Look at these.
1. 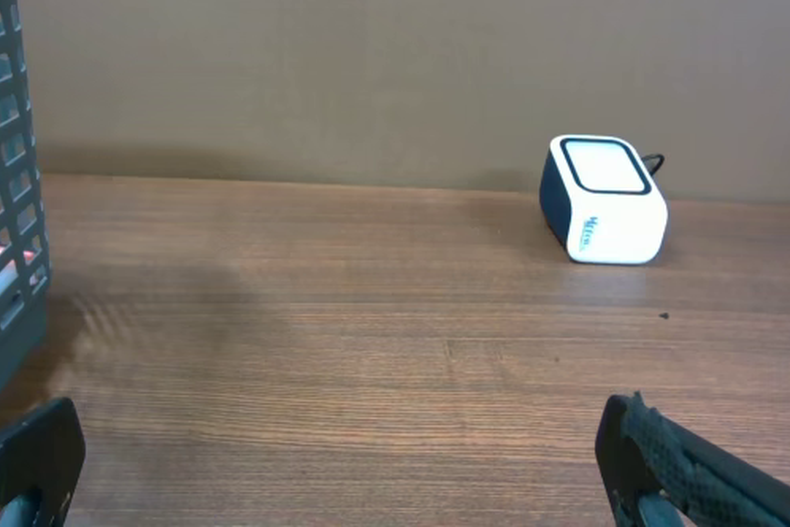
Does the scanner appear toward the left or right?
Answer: right
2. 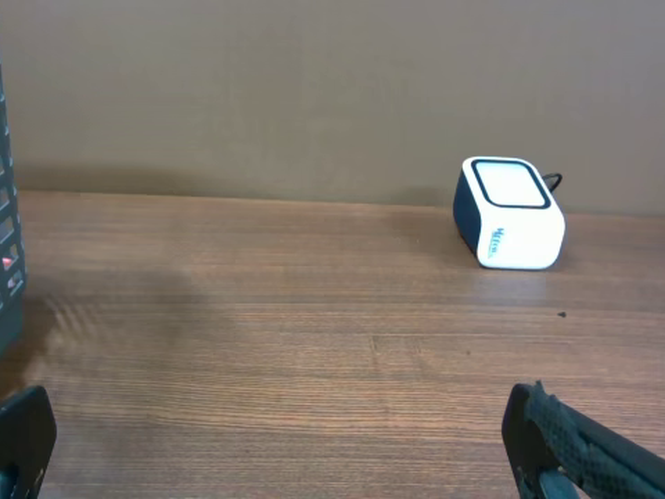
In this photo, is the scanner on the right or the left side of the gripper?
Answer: right
